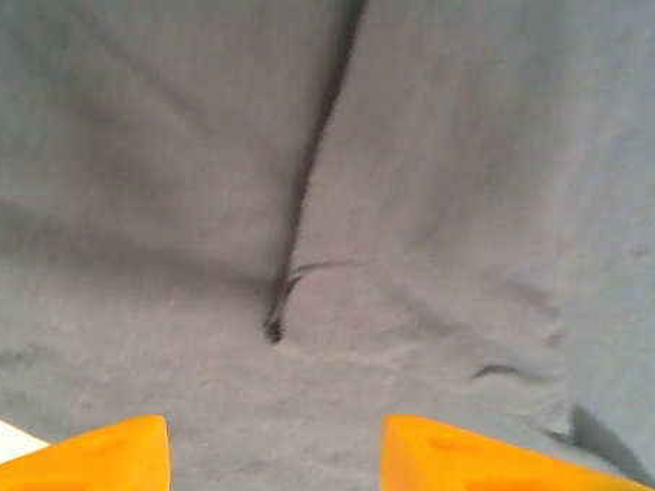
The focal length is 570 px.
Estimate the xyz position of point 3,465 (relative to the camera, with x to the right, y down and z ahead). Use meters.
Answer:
(-0.042, 0.029, 0.069)

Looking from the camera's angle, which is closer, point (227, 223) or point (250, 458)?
point (227, 223)

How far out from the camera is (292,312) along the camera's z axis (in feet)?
0.459

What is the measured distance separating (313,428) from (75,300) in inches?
3.05

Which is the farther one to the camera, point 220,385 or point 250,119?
point 220,385

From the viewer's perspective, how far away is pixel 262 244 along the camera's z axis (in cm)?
12.8

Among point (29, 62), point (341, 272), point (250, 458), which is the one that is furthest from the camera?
point (250, 458)

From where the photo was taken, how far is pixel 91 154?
10.6 cm

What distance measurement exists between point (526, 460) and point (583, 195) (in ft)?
0.312

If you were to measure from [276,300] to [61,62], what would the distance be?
2.79 inches

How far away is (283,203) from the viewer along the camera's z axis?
0.410 feet

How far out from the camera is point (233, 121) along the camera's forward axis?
0.112 metres

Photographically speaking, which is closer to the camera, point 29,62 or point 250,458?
point 29,62

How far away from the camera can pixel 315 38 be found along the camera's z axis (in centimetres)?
11.0

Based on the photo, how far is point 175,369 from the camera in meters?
0.137

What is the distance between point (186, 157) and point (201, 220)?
0.015 meters

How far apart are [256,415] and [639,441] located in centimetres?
14.9

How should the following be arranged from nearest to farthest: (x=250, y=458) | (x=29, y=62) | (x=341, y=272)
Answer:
(x=29, y=62), (x=341, y=272), (x=250, y=458)

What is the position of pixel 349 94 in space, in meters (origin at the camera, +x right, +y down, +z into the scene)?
(0.004, -0.032, 0.118)

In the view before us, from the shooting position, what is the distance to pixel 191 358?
5.39 inches

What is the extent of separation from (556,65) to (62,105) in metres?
0.106

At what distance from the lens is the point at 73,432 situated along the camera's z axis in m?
0.136

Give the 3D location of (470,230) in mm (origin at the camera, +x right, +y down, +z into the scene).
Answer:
(35, -4, 146)
